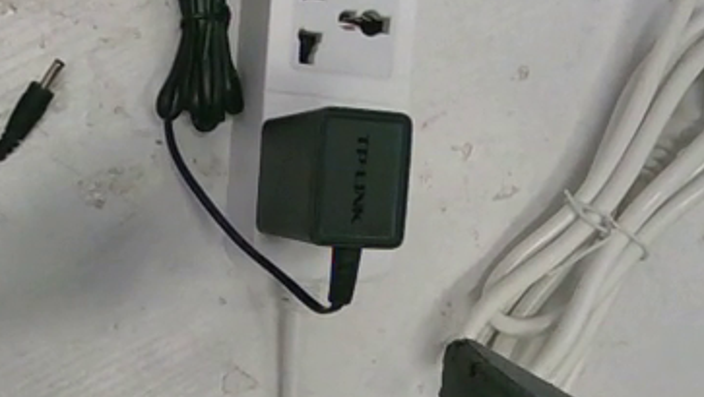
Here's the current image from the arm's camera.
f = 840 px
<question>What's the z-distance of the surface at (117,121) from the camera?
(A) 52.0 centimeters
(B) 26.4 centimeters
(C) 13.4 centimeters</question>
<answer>B</answer>
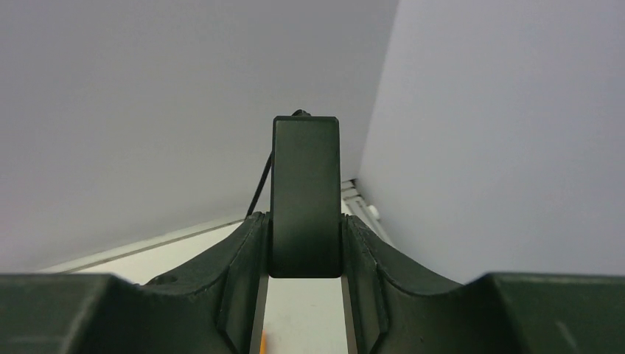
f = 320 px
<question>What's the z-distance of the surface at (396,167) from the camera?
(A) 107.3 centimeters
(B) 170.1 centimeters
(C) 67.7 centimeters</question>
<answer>C</answer>
